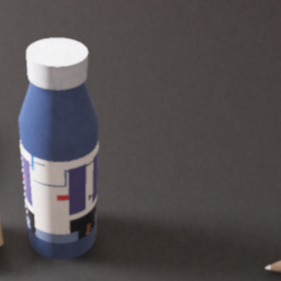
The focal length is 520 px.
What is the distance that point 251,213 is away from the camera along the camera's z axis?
1.198 ft

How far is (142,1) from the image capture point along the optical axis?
67.2cm

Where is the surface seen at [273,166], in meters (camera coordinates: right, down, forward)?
(0.104, 0.020, 0.412)

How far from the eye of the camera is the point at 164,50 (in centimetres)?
56.4

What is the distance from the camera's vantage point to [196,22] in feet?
2.063

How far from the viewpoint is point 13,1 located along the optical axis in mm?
645

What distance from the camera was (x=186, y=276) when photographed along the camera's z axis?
1.033 ft

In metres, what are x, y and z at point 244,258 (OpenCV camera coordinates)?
(0.067, 0.076, 0.331)

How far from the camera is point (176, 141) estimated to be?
429 millimetres

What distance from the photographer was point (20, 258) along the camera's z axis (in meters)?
0.315

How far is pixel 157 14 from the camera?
64.2cm

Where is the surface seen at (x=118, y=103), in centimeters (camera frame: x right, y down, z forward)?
(-2.0, -3.4, 47.1)
